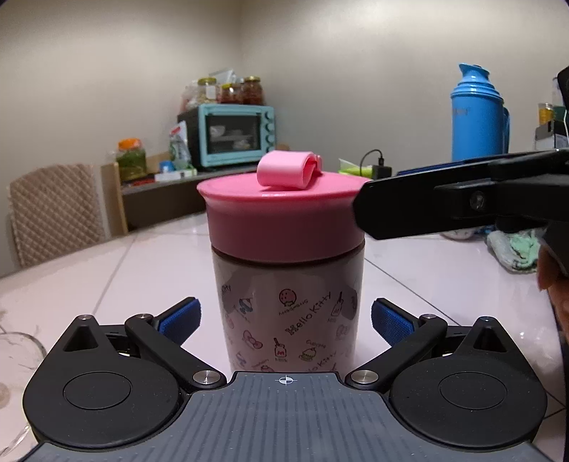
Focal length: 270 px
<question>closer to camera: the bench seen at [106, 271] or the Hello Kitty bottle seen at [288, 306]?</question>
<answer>the Hello Kitty bottle</answer>
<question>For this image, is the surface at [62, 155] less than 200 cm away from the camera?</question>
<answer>yes</answer>
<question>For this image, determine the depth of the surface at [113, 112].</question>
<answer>98.9 cm</answer>
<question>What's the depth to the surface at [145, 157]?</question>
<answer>107.0 cm</answer>
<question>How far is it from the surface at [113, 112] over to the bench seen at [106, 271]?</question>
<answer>104.2 cm</answer>
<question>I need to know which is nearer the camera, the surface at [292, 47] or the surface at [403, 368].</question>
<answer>the surface at [403, 368]</answer>
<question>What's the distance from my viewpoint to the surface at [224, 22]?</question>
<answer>125.6 cm</answer>
